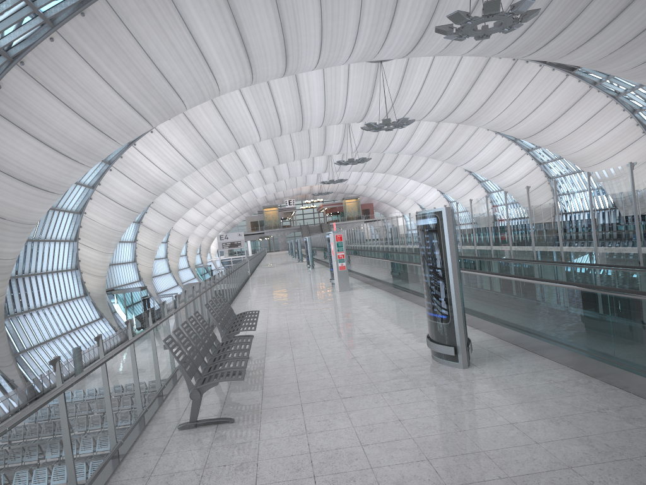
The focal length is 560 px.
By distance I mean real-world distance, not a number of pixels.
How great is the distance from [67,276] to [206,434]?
135 ft

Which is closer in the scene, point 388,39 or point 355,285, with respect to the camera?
point 355,285

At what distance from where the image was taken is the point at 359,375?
671 centimetres

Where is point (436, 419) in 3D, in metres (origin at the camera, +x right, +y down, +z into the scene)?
(0.99, 1.54, 4.89)

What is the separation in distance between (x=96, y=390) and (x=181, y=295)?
15.0ft

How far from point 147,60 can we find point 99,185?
19.5m

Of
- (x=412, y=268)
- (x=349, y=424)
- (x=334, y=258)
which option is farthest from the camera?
(x=334, y=258)

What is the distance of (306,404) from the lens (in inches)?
227

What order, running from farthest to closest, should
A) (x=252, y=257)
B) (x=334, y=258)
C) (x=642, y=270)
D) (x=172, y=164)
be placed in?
(x=172, y=164) → (x=252, y=257) → (x=334, y=258) → (x=642, y=270)

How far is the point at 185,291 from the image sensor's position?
959cm

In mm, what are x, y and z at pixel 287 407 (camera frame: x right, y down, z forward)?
(-365, 1689, 5729)

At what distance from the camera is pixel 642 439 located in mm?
3997

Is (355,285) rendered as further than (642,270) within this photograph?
Yes

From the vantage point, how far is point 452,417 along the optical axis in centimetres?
490

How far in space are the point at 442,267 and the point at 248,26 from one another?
73.8 ft

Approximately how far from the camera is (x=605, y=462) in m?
3.70

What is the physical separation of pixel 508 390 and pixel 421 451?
1.64 meters

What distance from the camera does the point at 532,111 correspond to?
47161 mm

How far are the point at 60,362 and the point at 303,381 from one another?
10.9ft

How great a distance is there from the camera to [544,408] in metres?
4.86

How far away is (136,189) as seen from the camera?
44.9m

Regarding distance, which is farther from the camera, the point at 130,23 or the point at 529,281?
the point at 130,23

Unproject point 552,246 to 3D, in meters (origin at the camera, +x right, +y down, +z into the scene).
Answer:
(3.86, 0.07, 9.39)
